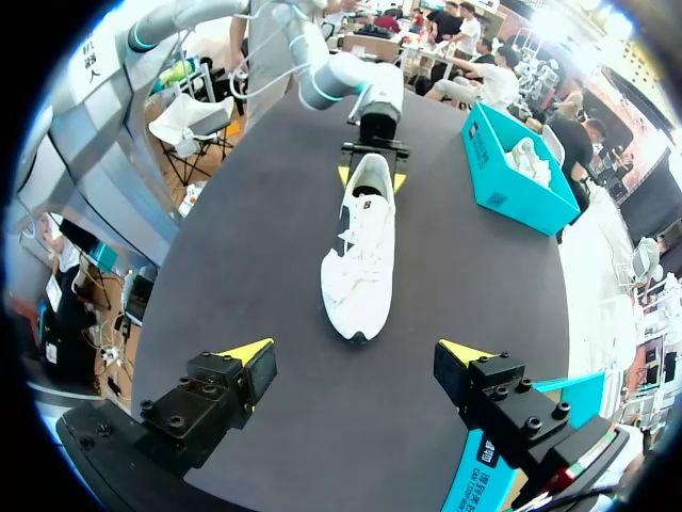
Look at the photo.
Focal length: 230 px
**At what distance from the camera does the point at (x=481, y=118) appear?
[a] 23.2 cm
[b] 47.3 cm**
b

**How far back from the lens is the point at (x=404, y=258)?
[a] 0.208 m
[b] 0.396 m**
b

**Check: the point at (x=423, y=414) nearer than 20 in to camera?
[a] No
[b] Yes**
b

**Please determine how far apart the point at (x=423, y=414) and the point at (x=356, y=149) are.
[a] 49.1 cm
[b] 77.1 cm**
a

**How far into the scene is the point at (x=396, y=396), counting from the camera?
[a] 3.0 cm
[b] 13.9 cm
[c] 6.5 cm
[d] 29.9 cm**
d

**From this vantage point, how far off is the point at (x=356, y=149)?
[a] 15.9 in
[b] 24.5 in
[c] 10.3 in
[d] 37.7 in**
a

